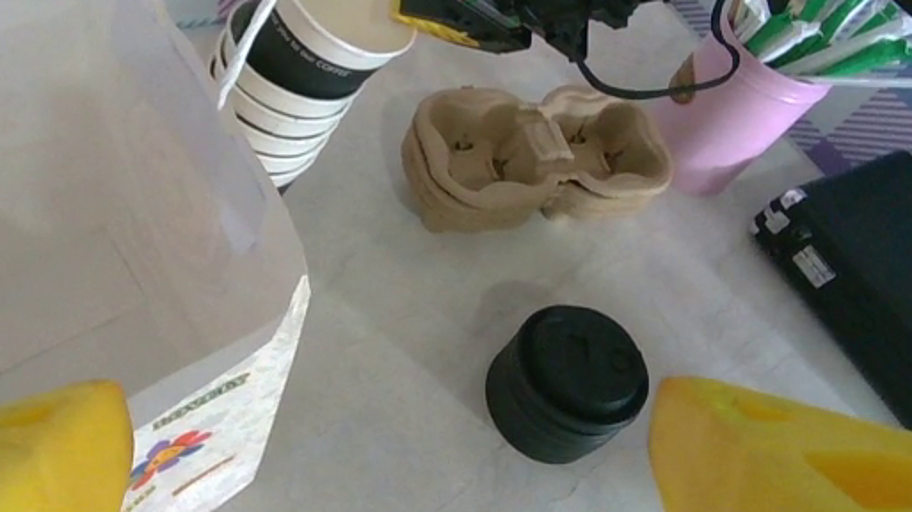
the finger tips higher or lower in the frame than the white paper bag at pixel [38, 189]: lower
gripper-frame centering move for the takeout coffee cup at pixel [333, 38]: 2.5 cm left, 2.9 cm down
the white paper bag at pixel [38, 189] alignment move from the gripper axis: 21.4 cm left, 13.7 cm down
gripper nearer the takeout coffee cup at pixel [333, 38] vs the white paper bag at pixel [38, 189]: the takeout coffee cup
